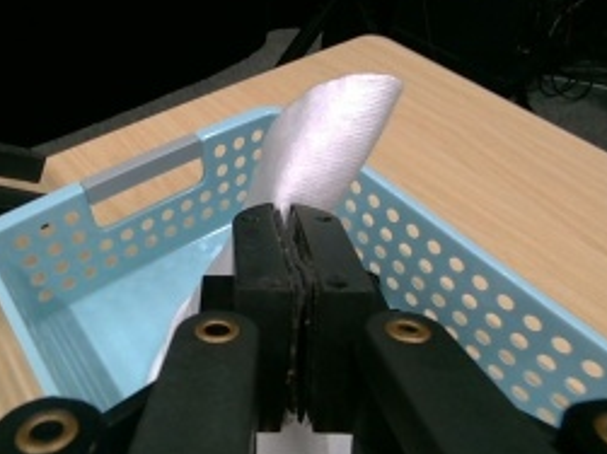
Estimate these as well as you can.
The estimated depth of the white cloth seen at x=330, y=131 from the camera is 11.8cm.
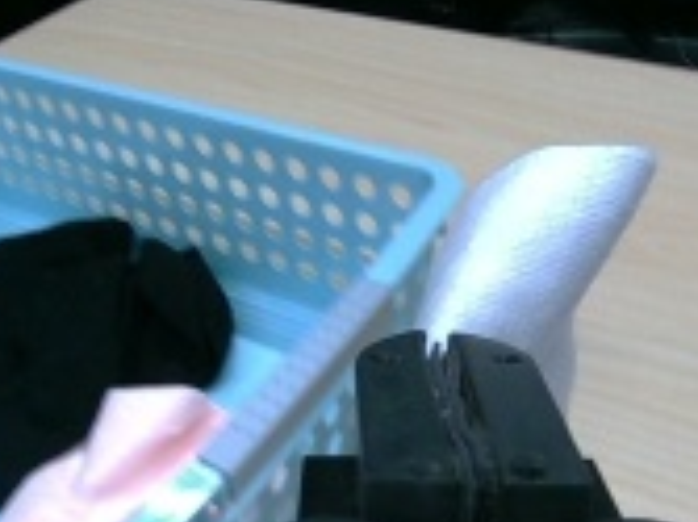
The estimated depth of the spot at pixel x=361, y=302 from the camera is 25.9cm.
